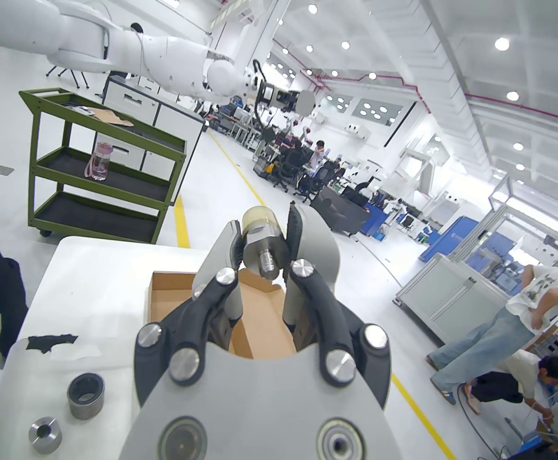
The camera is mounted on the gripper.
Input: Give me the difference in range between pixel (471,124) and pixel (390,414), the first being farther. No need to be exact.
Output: 8 ft
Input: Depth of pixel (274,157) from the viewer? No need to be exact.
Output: 14 ft
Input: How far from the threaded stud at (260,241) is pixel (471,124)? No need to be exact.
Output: 18 ft
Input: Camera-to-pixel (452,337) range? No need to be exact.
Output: 6 ft
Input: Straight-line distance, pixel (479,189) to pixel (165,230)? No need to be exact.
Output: 19 ft
